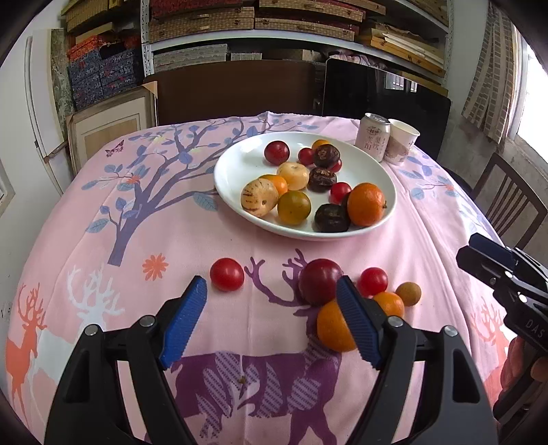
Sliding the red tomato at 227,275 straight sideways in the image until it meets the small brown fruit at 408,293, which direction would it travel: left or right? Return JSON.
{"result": "right"}
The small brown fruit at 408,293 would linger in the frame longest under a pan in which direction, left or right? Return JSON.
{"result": "right"}
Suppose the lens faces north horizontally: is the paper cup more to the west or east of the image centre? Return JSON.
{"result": "east"}
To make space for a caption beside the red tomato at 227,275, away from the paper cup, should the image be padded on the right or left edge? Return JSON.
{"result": "left"}
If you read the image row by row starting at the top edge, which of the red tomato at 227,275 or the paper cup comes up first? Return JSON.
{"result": "the paper cup"}
